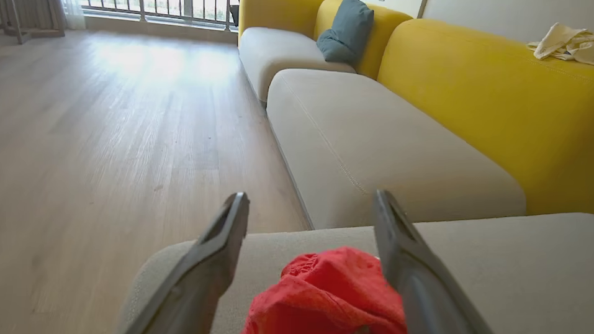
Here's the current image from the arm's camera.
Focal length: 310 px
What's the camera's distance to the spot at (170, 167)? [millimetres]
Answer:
1234 millimetres
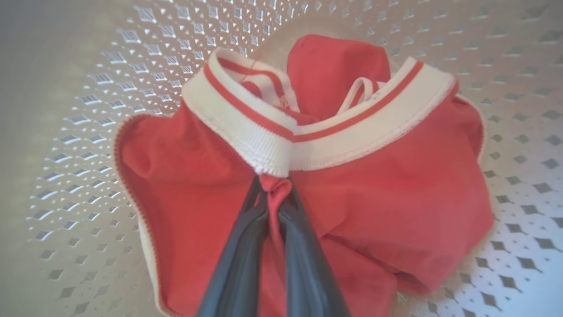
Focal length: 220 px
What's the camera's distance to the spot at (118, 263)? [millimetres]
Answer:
166 millimetres
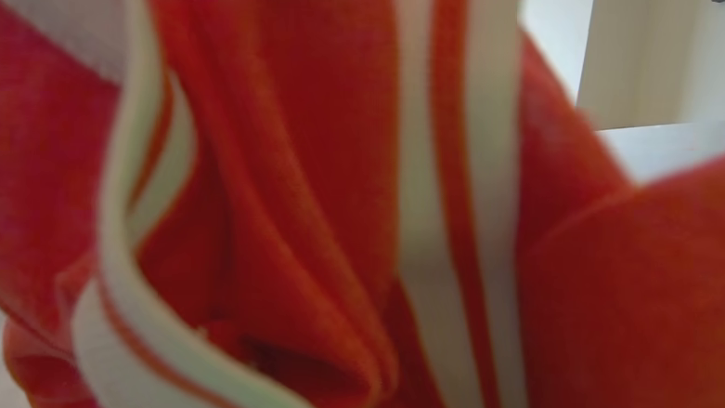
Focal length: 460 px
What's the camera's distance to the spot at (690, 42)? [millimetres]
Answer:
1880 millimetres
